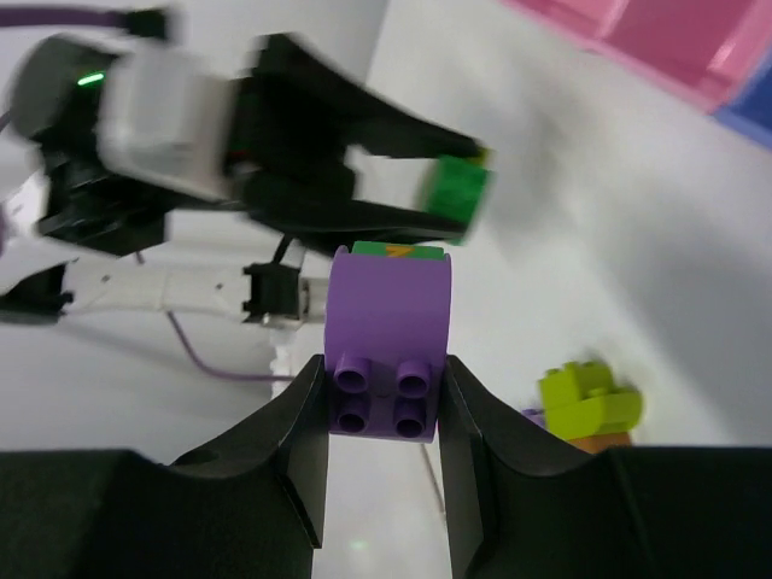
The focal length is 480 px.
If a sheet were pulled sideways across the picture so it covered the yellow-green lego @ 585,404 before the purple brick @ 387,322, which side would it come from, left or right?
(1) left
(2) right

(2) right

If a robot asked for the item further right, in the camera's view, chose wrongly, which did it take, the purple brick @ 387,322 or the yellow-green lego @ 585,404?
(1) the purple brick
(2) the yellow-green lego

(1) the purple brick

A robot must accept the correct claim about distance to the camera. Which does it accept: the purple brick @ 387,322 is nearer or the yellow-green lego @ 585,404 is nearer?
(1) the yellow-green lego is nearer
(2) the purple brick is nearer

(2) the purple brick is nearer

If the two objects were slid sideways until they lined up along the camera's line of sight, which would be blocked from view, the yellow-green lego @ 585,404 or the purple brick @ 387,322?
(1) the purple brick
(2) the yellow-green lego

(2) the yellow-green lego

